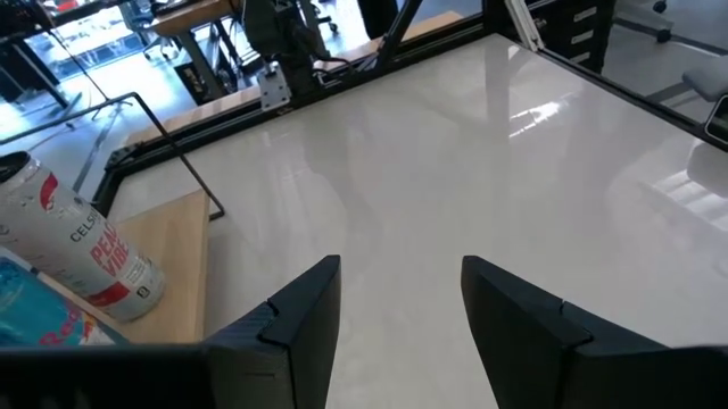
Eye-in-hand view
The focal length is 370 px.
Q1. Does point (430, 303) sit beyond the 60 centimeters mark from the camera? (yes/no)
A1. no

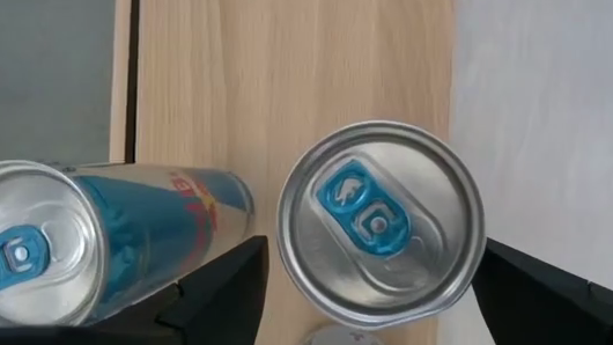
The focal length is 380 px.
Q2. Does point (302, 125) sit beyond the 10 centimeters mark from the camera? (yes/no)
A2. yes

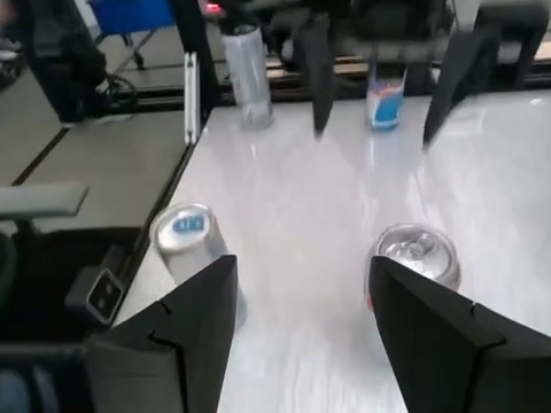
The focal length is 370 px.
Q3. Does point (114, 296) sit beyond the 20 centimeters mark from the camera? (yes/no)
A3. yes

